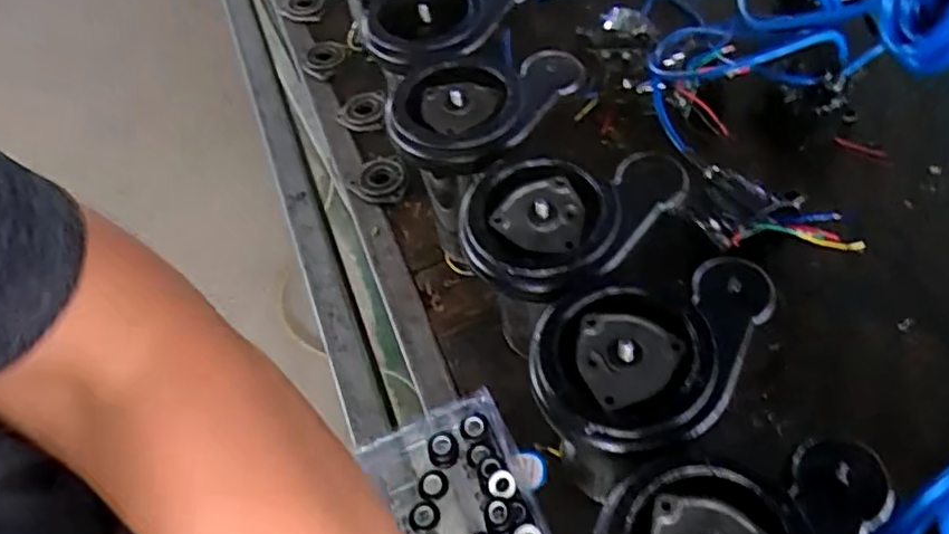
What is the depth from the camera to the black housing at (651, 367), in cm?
41.0
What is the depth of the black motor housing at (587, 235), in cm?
47.1
